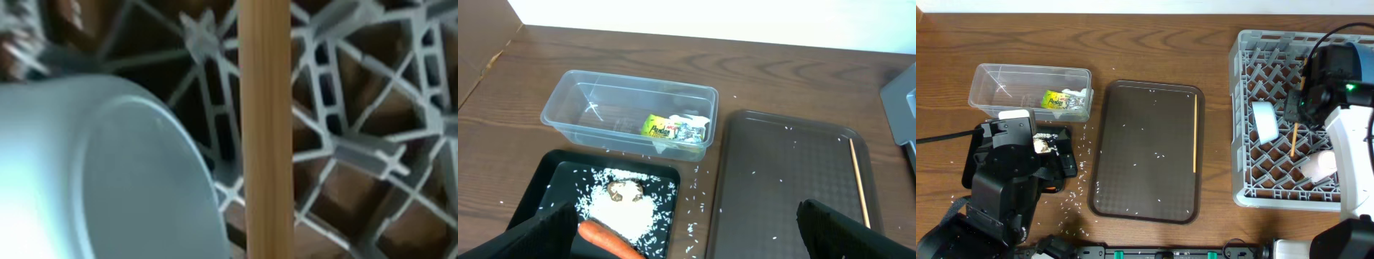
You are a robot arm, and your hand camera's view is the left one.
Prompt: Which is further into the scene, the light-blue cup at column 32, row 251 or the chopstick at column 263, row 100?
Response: light-blue cup

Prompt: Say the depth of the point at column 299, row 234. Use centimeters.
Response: 25

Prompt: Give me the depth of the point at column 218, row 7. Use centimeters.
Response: 25

